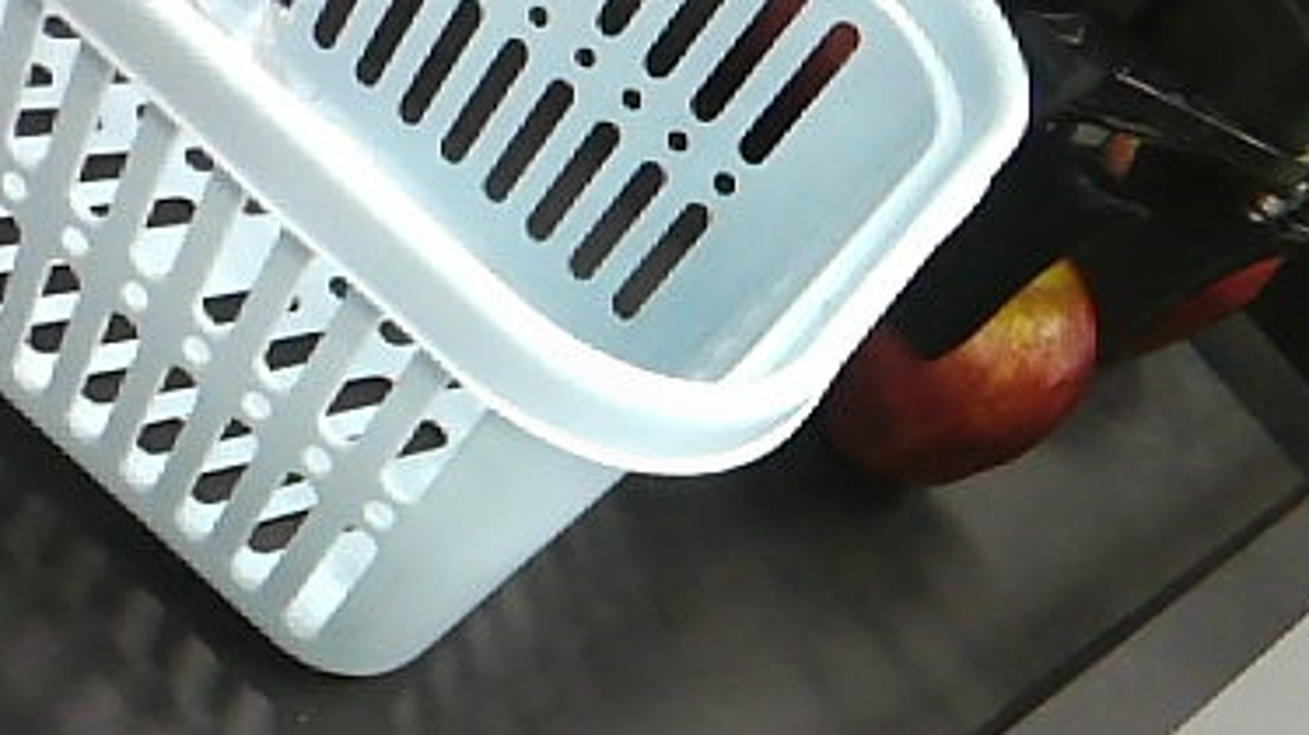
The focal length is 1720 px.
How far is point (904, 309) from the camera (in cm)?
45.4
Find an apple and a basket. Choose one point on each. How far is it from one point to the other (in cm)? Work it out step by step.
Apple: pixel (911, 418), depth ≈ 47.3 cm
Basket: pixel (404, 145), depth ≈ 48.0 cm
Difference in the image plane ≈ 15.9 cm
Depth difference = 48.0 − 47.3 = 0.7 cm
Straight-line distance = √(difference in the image plane² + depth difference²) = √(15.9² + 0.7²) = 15.9 cm
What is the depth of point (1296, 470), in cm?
61.4
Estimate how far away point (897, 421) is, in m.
0.48
